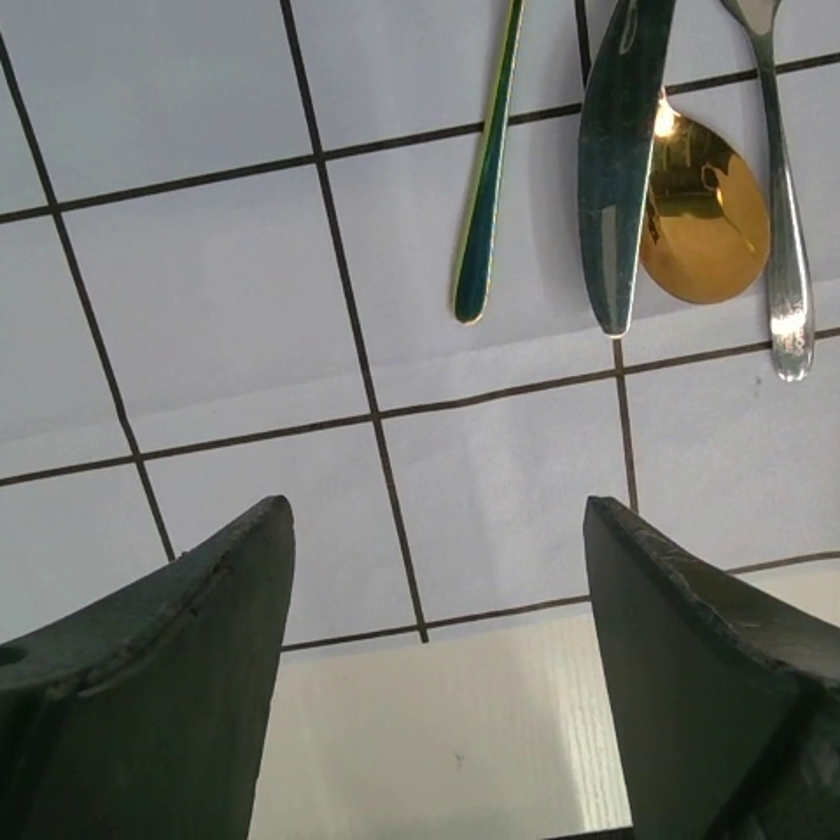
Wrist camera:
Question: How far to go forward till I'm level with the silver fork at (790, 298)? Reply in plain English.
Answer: Close to 4.0 inches.

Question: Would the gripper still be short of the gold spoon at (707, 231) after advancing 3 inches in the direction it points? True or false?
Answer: True

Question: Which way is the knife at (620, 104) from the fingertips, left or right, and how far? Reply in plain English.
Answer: Looks like 2.0 inches right.

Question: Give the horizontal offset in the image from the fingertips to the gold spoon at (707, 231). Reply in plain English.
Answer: Something like 3.0 inches right.

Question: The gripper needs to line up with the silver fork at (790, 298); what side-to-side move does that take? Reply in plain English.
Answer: Something like 4.4 inches right.

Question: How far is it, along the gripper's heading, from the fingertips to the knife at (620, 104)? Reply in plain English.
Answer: The knife at (620, 104) is 4.8 inches ahead.

